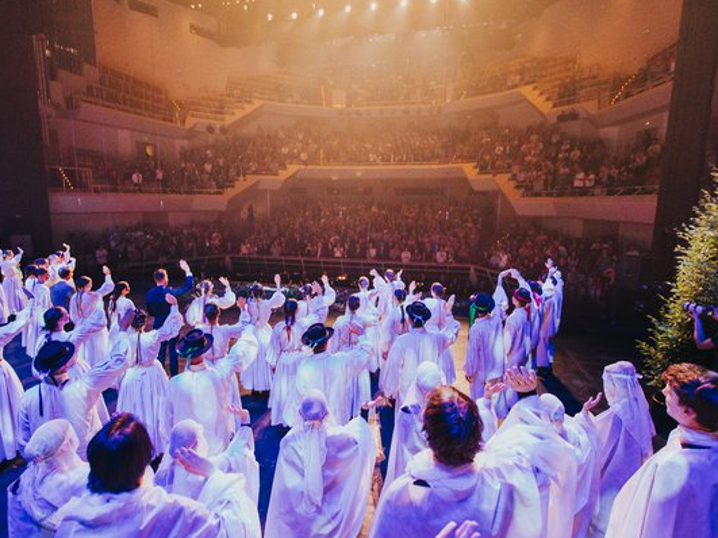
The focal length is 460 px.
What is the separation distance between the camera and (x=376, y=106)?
75.9 ft

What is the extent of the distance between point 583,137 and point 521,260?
657 centimetres

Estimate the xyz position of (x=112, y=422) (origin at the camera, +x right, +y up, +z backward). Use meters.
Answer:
(-1.05, -0.65, -1.92)

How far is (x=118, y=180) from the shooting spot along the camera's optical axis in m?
18.8

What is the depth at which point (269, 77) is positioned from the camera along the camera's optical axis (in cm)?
2629

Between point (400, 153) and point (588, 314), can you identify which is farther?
point (400, 153)

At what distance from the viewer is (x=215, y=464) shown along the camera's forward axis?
2.59 m

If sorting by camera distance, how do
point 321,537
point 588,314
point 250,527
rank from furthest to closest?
point 588,314 > point 321,537 > point 250,527

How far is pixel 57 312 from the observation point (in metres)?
4.72

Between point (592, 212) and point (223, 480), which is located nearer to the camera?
point (223, 480)

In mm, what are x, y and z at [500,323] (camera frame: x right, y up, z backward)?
(1969, -760, -6469)

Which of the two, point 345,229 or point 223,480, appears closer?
point 223,480

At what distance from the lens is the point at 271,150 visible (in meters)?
23.7

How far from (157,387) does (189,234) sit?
1546 cm

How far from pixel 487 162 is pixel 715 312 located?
14549 mm

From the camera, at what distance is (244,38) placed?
80.5 ft

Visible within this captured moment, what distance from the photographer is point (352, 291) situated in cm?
1496

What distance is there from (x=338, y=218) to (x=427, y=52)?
11.1 meters

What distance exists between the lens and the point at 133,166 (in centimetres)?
1973

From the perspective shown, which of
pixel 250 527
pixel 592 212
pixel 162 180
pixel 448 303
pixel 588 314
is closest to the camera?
pixel 250 527

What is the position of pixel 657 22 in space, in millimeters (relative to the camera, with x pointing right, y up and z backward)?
(9997, 8273, -15684)

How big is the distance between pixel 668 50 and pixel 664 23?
2.06 metres

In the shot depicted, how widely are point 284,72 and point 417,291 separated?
1844 centimetres
